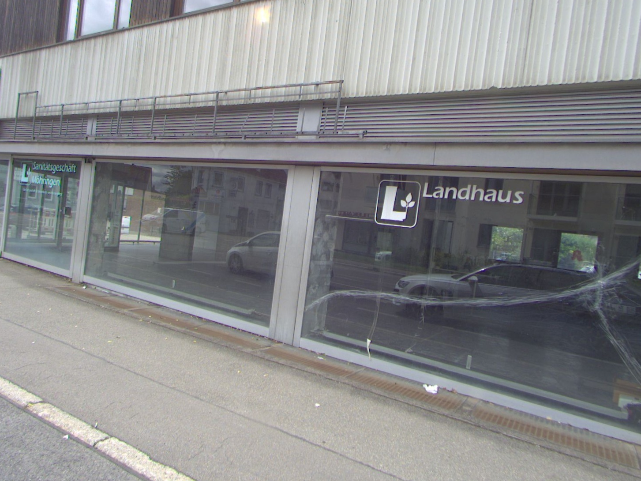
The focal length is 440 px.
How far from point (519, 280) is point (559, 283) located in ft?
3.52

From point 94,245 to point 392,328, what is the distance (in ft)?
18.9

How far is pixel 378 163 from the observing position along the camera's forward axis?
4.80 metres

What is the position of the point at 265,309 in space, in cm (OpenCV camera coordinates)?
(-90, 108, 706)

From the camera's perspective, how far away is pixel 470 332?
7.71m

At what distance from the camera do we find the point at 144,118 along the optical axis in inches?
287

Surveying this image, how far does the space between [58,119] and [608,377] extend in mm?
10369

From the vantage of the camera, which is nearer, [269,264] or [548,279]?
[269,264]

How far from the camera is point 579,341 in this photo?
831 cm

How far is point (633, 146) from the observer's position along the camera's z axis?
3.69 metres

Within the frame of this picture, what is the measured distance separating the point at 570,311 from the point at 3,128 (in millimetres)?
16045

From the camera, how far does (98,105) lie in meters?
7.81

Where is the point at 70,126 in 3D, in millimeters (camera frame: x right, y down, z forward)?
(-4966, -2166, 8420)

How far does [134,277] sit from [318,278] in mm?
4730

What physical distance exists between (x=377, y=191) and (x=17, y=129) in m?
12.2

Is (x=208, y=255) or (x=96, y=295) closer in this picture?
(x=96, y=295)

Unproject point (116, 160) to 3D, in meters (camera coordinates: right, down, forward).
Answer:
(-3.66, -1.38, 7.65)

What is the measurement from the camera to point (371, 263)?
58.7 ft

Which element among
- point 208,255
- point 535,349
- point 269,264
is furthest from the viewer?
point 208,255

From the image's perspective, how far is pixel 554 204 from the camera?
13816 mm

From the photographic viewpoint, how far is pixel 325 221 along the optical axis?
581 cm

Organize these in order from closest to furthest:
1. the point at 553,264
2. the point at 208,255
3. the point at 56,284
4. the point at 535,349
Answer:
the point at 535,349, the point at 56,284, the point at 553,264, the point at 208,255

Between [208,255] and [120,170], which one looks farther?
[208,255]
